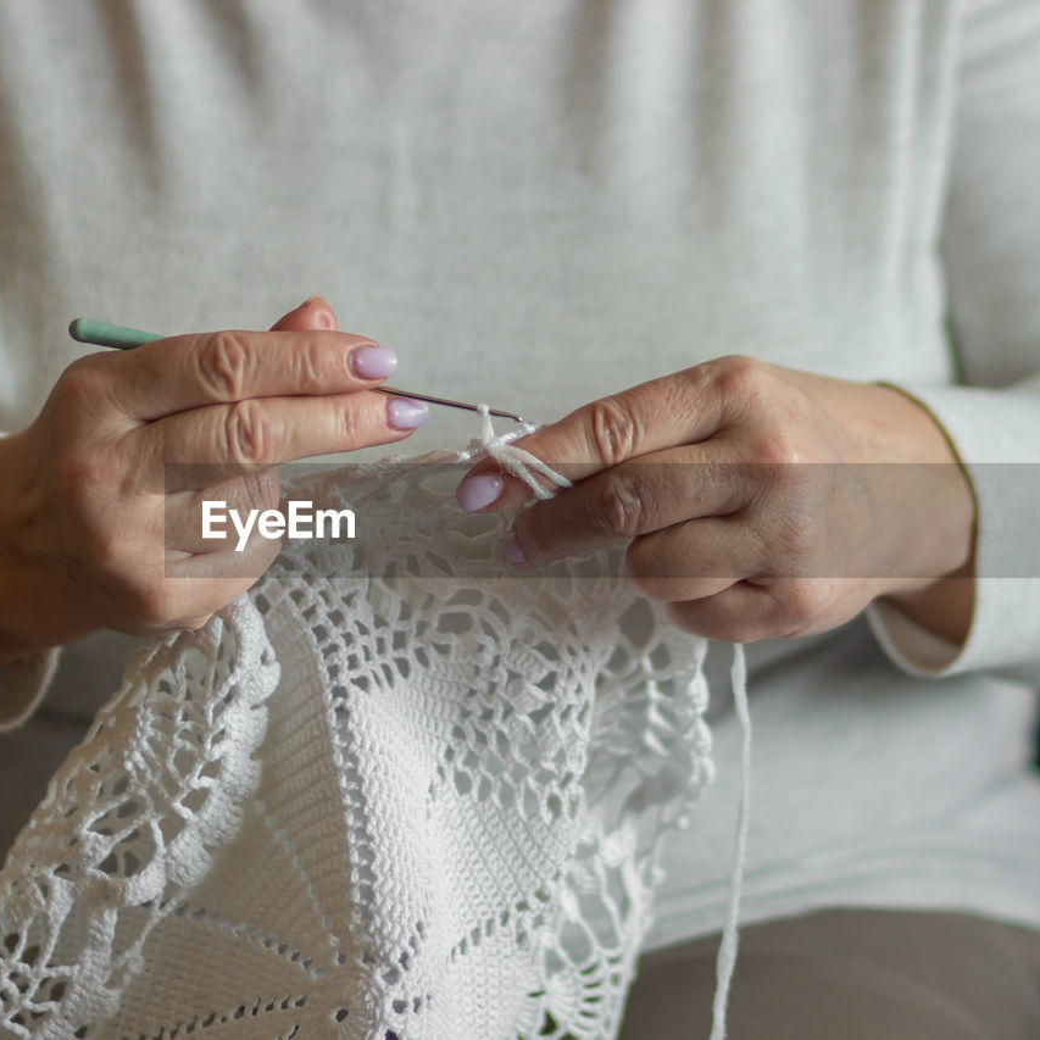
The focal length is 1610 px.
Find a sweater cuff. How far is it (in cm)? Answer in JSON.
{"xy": [994, 533], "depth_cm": 45.1}
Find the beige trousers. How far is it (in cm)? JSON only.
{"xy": [669, 988], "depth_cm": 48.3}
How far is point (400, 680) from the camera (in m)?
0.433
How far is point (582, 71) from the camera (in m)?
0.484
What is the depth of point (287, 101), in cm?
47.6
